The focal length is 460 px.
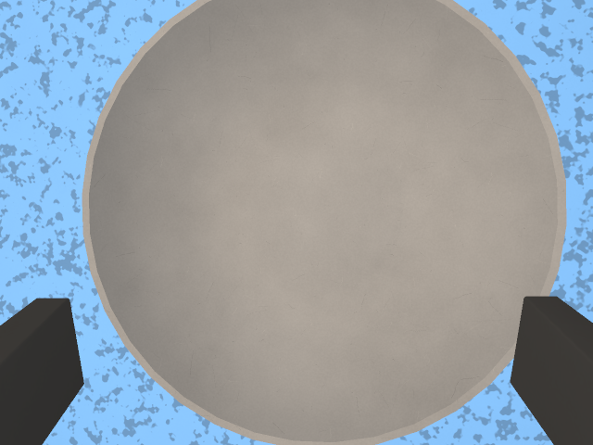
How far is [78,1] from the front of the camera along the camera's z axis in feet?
0.75

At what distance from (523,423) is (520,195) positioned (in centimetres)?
10.6

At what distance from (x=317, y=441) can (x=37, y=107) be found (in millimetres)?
208

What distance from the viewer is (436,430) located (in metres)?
0.21

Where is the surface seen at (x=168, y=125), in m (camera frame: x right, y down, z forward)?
(-0.057, -0.043, 0.202)

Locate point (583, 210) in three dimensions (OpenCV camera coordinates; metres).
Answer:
(0.126, -0.005, 0.201)

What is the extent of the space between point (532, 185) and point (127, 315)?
16.8 centimetres

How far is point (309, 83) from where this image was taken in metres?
0.21

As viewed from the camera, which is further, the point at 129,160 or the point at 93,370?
the point at 93,370

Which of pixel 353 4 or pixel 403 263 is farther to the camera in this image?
pixel 403 263

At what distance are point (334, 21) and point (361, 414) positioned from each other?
160mm

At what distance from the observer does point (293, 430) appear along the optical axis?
0.591ft

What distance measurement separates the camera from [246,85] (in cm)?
20.6

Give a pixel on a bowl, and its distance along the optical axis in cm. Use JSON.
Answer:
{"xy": [322, 213], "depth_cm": 21.1}

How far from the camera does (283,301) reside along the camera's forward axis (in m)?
0.21

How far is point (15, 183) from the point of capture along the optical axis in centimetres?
23.5

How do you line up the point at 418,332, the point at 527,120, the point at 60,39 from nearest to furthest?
the point at 527,120
the point at 418,332
the point at 60,39

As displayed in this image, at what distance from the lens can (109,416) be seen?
9.09 inches
